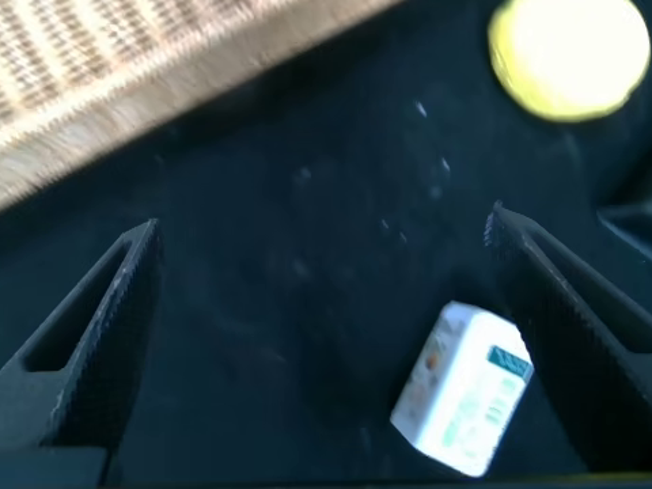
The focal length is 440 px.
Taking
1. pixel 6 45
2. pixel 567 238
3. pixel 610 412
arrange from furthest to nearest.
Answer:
1. pixel 567 238
2. pixel 6 45
3. pixel 610 412

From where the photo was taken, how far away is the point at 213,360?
0.812 feet

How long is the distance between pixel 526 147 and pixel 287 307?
0.176 m

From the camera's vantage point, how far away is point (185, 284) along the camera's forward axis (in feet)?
0.804

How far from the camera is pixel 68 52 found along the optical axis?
227mm

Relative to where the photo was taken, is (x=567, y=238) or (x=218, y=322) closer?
(x=218, y=322)

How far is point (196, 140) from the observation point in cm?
24.7

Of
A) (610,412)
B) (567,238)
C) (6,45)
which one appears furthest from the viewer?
(567,238)

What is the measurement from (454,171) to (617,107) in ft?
0.380

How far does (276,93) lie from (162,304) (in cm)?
13.9

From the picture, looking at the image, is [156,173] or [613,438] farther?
[156,173]

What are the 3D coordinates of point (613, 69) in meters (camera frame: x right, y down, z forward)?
(0.151, -0.092, 0.243)

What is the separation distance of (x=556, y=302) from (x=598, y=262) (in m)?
0.227

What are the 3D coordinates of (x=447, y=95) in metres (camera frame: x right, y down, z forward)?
(0.073, -0.090, 0.272)

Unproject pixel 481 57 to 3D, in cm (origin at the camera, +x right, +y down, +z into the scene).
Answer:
(9.4, -11.4, 27.6)

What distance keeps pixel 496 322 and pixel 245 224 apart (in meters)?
0.145

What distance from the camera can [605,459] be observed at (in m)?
0.083

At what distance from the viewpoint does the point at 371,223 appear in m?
0.263

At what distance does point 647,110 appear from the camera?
0.966 feet

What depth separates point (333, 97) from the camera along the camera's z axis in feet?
0.854

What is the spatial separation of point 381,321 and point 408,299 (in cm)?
2.1

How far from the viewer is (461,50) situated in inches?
10.77

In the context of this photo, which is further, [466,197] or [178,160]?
[466,197]
